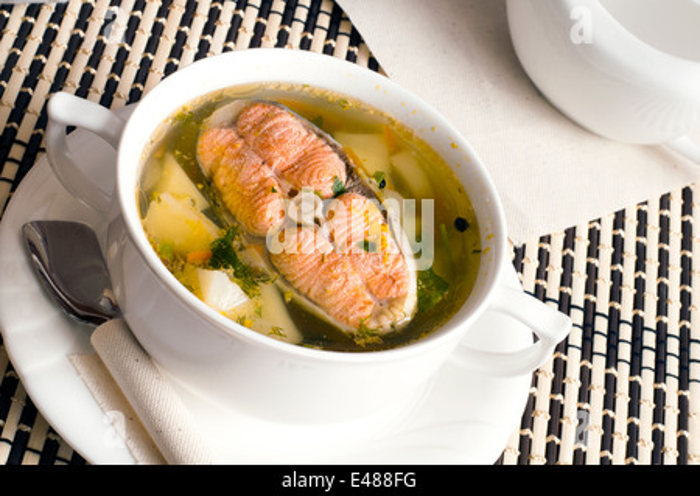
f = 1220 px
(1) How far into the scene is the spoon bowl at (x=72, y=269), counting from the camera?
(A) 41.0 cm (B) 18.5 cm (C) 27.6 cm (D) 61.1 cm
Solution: A
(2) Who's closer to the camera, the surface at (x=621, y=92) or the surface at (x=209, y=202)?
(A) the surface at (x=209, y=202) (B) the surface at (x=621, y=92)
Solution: A
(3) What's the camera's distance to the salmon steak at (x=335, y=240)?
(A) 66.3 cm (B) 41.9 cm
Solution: B
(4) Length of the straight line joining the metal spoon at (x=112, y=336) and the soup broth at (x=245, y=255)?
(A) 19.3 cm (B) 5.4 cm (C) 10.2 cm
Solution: B
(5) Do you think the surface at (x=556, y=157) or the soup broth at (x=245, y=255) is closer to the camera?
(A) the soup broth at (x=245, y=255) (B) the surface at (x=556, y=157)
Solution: A
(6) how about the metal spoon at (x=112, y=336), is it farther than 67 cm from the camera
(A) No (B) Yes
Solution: A
